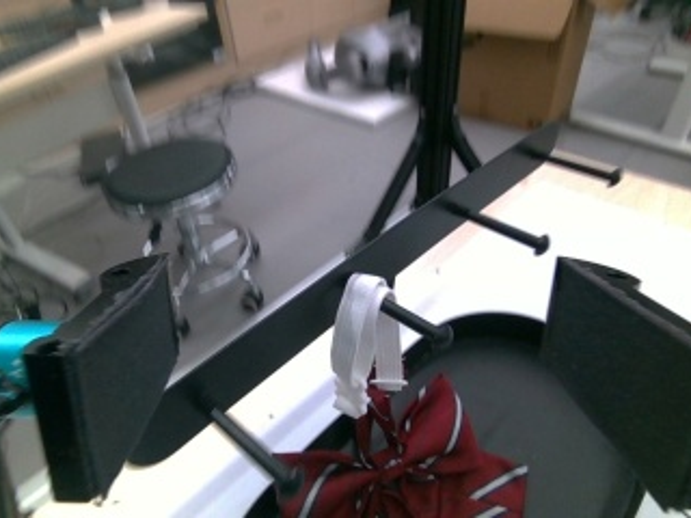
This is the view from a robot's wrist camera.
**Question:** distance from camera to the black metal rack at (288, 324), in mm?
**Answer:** I'd say 156mm.

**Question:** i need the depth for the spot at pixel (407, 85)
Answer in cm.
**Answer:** About 228.0cm.

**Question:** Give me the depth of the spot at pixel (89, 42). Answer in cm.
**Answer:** Roughly 116.9cm from the viewpoint.

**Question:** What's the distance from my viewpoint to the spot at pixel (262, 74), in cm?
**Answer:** It's about 267.0cm away.

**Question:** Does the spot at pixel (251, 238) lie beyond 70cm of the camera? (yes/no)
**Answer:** Yes

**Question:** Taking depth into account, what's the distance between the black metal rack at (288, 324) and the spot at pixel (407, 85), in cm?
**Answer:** About 231.2cm apart.

